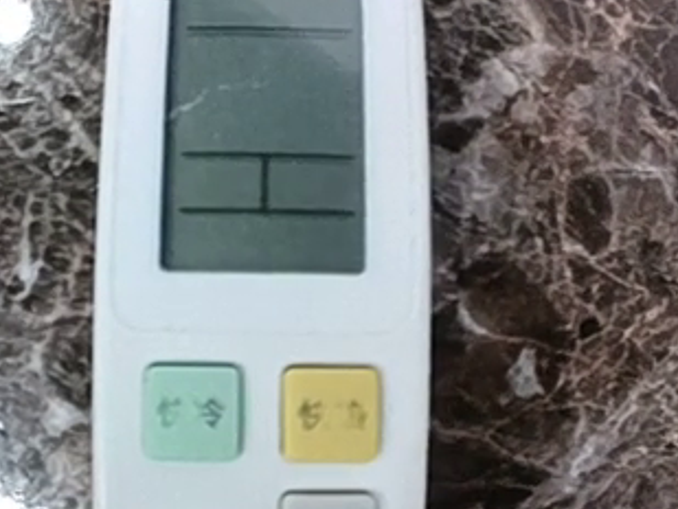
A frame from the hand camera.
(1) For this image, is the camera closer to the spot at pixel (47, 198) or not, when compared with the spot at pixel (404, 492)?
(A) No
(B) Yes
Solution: (A)
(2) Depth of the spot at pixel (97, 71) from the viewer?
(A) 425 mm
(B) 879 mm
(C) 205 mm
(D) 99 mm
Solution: (D)
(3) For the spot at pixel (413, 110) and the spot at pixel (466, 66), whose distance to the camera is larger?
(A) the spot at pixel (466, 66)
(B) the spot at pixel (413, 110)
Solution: (A)
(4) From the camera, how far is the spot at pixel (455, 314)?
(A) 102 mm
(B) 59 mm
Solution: (A)
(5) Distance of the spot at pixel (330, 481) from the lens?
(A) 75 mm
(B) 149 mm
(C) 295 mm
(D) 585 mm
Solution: (A)
